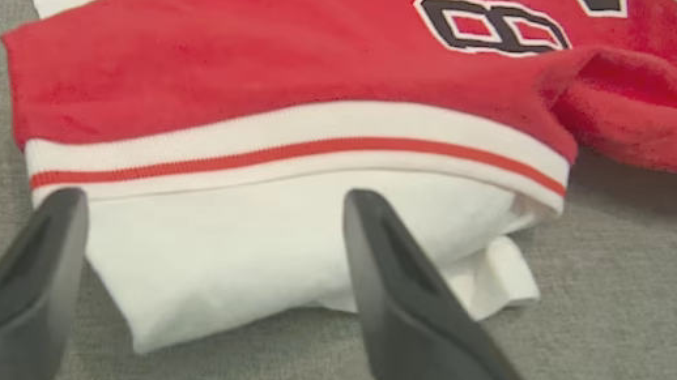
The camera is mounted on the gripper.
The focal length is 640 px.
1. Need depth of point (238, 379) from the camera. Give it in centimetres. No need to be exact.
16 cm
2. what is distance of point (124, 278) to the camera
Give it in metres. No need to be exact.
0.13 m
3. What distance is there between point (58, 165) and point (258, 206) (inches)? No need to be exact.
2 in
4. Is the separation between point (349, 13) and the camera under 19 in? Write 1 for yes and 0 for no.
1
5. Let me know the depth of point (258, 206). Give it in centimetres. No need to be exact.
15 cm
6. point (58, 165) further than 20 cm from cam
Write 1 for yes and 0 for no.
0
